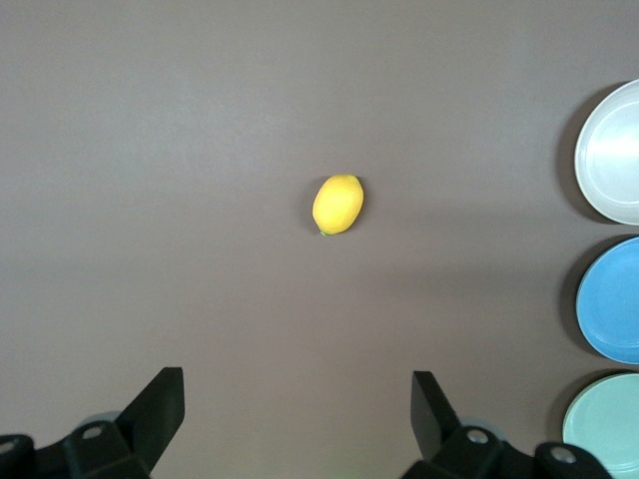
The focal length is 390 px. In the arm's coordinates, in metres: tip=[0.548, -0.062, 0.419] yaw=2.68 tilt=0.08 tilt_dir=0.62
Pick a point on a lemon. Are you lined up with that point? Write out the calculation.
Lemon: at (340, 195)
Going straight down, the gripper lands at: (325, 241)
Gap right in the image ≈ 0.024 m
Gap up in the image ≈ 0.071 m
Image right, in the arm's axes = (cos(yaw), sin(yaw)) = (cos(2.68), sin(2.68)) = (-0.895, 0.445)
Image up, in the arm's axes = (-sin(yaw), cos(yaw)) = (-0.445, -0.895)
Move = gap right · image right + gap up · image up = 0.024 · (-0.895, 0.445) + 0.071 · (-0.445, -0.895) = (-0.053, -0.053) m
New position = tip + move = (0.548, -0.062) + (-0.053, -0.053) = (0.495, -0.115) m
Distance to move = √((-0.053)² + (-0.053)²) = 0.075 m
Lined up (within 0.02 m)? 0.075 ≥ 0.02, so no
